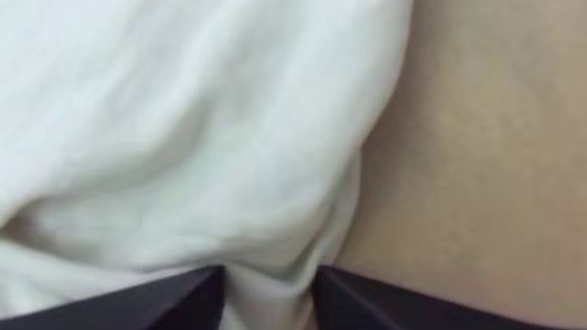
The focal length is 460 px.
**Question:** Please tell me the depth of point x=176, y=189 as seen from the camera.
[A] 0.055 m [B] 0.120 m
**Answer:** [B]

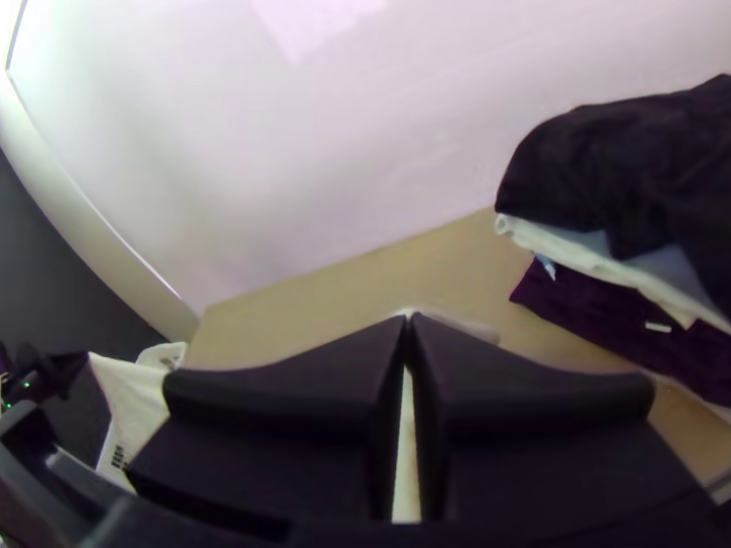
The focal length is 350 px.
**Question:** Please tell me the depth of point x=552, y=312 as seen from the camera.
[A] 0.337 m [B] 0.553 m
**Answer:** [A]

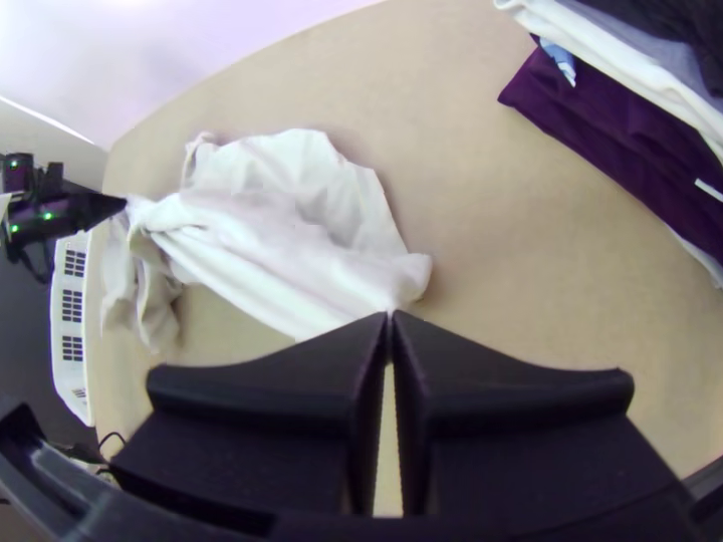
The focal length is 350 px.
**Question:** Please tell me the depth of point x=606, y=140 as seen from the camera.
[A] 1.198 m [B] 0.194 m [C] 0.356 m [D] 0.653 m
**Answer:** [B]

